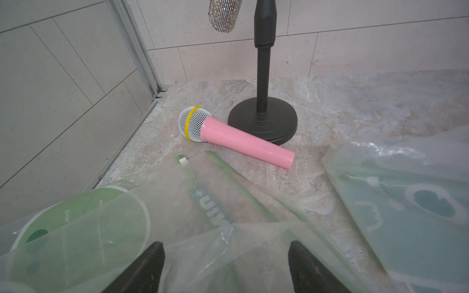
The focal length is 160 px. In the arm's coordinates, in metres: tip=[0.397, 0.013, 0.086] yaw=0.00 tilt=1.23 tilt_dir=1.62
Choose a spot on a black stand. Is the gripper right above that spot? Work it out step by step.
Black stand: pixel (263, 119)
Going straight down, the gripper lands at: (239, 271)
Offset right in the picture ≈ 0.048 m
Offset up in the picture ≈ 0.179 m
Picture right, in the arm's axes = (cos(yaw), sin(yaw)) = (cos(0.00), sin(0.00)) = (1.000, 0.000)
Picture up, in the arm's axes = (-sin(yaw), cos(yaw)) = (0.000, 1.000)
Move = offset right × picture right + offset up × picture up = 0.048 × (1.000, 0.000) + 0.179 × (0.000, 1.000) = (0.048, 0.179) m
New position = tip + move = (0.397, 0.013) + (0.048, 0.179) = (0.445, 0.192) m
Length of the move = √(0.048² + 0.179²) = 0.185 m
Lined up (within 0.02 m)? 0.185 ≥ 0.02, so no
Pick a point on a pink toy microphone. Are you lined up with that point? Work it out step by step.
Pink toy microphone: pixel (236, 138)
Going straight down, the gripper lands at: (239, 271)
Offset right in the picture ≈ 0.005 m
Offset up in the picture ≈ 0.135 m
Picture right, in the arm's axes = (cos(yaw), sin(yaw)) = (cos(0.00), sin(0.00)) = (1.000, 0.000)
Picture up, in the arm's axes = (-sin(yaw), cos(yaw)) = (0.000, 1.000)
Move = offset right × picture right + offset up × picture up = 0.005 × (1.000, 0.000) + 0.135 × (0.000, 1.000) = (0.005, 0.135) m
New position = tip + move = (0.397, 0.013) + (0.005, 0.135) = (0.402, 0.148) m
Length of the move = √(0.005² + 0.135²) = 0.135 m
Lined up (within 0.02 m)? 0.135 ≥ 0.02, so no
